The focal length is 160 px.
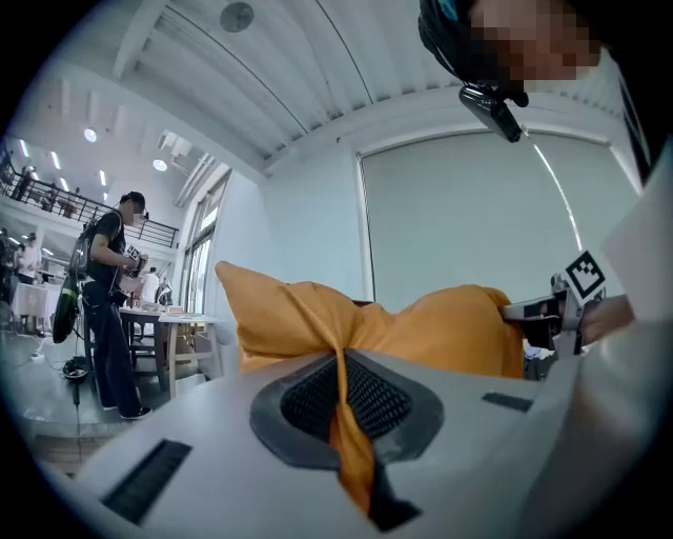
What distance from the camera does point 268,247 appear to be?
54.98 inches

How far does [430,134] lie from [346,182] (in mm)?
907

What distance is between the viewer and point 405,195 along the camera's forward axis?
1.082 meters

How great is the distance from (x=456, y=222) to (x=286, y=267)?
1293 mm

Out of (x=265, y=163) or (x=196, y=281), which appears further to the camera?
(x=196, y=281)

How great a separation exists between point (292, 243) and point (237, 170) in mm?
1188

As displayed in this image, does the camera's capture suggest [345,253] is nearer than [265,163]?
Yes

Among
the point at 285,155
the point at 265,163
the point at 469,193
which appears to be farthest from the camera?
the point at 265,163

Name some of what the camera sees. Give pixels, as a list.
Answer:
- table (174, 318)
- bystander (110, 305)

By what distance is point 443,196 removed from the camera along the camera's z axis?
95.1 centimetres

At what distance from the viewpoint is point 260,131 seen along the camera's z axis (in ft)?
4.039

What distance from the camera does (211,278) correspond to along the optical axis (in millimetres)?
1915

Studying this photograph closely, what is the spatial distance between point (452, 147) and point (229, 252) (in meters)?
2.579

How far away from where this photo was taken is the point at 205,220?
11.933ft

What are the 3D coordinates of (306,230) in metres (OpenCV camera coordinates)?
(-0.245, -0.313, 1.220)

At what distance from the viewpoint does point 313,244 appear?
1158 mm

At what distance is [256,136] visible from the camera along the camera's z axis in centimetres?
128.4

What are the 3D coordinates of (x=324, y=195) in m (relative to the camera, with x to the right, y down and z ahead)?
(-0.105, -0.599, 1.205)
